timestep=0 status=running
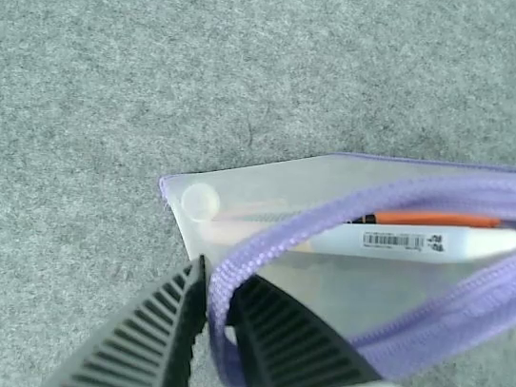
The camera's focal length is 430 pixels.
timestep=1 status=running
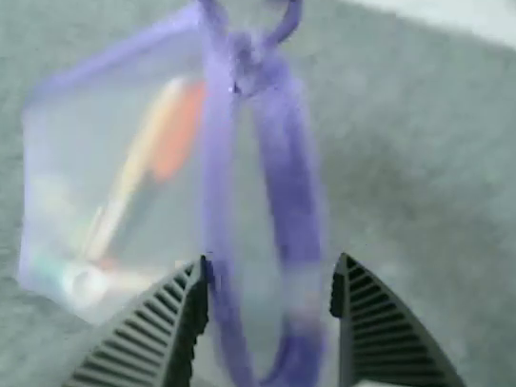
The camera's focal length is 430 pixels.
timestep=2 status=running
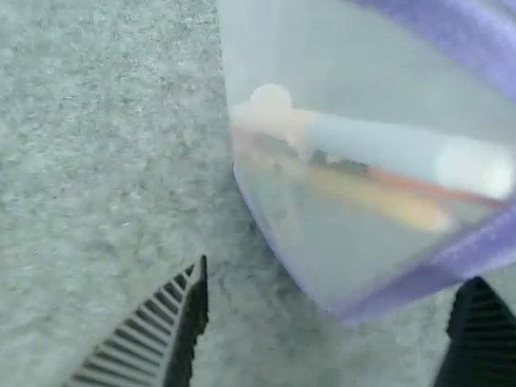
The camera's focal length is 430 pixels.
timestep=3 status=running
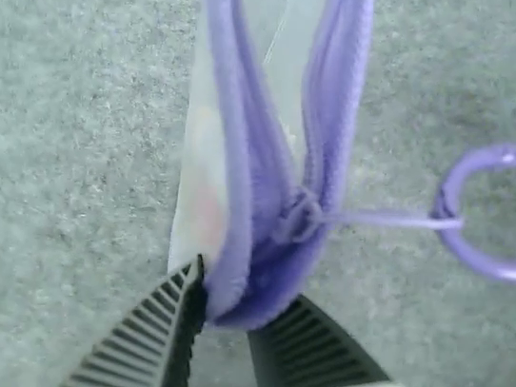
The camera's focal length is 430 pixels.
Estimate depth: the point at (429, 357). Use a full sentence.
The photo places the point at (429, 357) at a depth of 303 mm.
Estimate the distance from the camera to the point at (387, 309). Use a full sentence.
Along the camera's viewing axis, the point at (387, 309) is 305 mm out.
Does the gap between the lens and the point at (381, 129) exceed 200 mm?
Yep.
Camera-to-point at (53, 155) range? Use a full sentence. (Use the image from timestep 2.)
In camera coordinates, the point at (53, 155) has a depth of 277 mm.
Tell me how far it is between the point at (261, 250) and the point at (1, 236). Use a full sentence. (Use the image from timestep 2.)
Between the point at (261, 250) and the point at (1, 236), the distance is 163 mm.
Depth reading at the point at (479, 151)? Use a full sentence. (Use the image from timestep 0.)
Looking through the camera, the point at (479, 151) is about 336 mm away.
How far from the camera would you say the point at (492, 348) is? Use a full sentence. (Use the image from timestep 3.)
The depth of the point at (492, 348) is 315 mm.
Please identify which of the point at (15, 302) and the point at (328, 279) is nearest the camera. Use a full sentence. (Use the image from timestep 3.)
For the point at (15, 302) versus the point at (328, 279), closer to the camera is the point at (15, 302).
